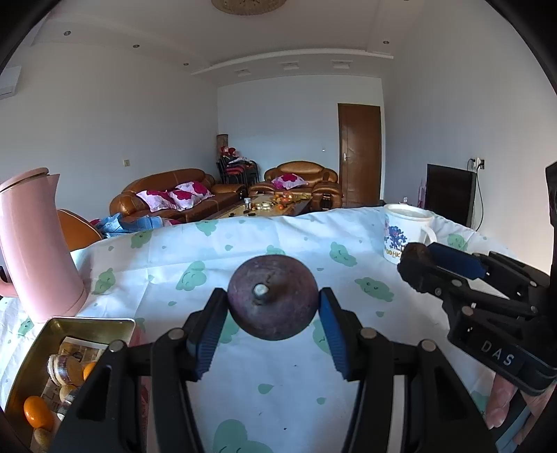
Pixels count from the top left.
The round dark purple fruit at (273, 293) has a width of 5cm.
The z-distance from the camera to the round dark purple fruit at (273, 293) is 10cm.
